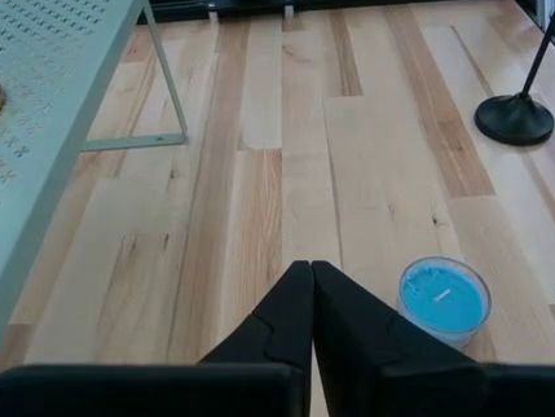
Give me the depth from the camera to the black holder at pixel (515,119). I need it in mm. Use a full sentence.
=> The black holder at pixel (515,119) lies at roughly 399 mm from the camera.
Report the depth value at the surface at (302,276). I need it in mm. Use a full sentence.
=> The surface at (302,276) is at a depth of 94 mm.
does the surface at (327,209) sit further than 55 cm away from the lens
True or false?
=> False.
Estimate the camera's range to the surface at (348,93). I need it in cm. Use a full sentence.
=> The surface at (348,93) has a depth from the camera of 47.6 cm.
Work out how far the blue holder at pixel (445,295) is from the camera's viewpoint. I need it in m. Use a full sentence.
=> The camera is separated from the blue holder at pixel (445,295) by 0.259 m.
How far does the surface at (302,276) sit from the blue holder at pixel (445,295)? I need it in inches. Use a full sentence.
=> The straight-line distance between the blue holder at pixel (445,295) and the surface at (302,276) is 7.7 in.
